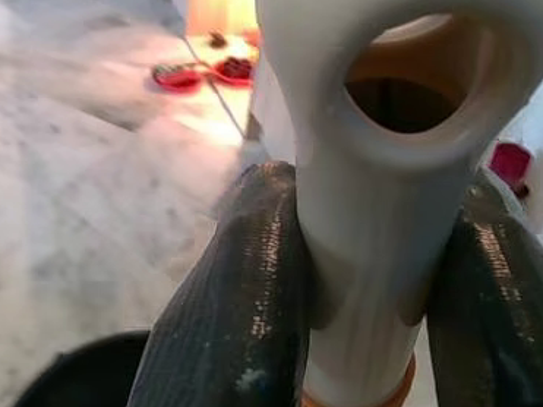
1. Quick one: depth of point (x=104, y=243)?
Approximately 118.6 cm.
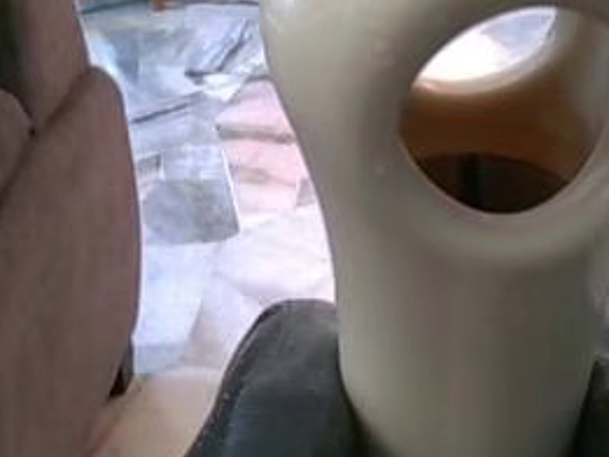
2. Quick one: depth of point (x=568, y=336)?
Approximately 6.6 cm.
